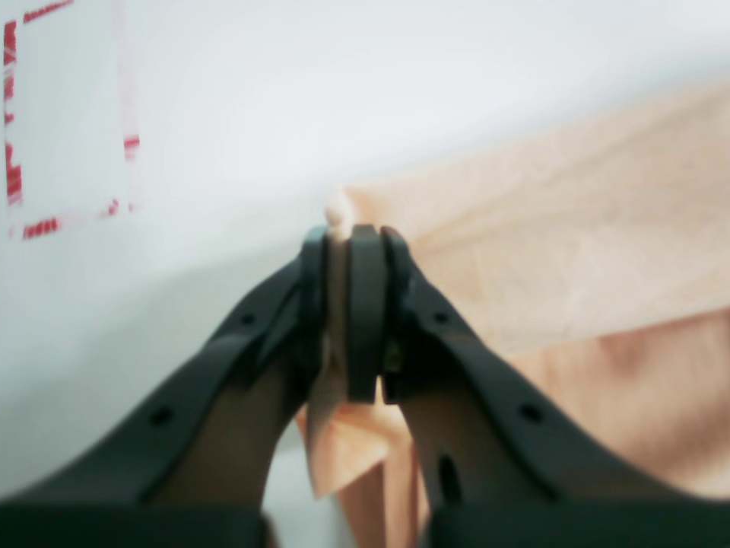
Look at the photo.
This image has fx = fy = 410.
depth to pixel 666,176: 17.2cm
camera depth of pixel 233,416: 7.0cm
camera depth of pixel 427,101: 19.8cm
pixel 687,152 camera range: 17.4cm
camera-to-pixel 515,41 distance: 19.5cm
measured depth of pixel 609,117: 18.0cm
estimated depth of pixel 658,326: 15.4cm
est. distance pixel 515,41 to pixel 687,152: 8.8cm
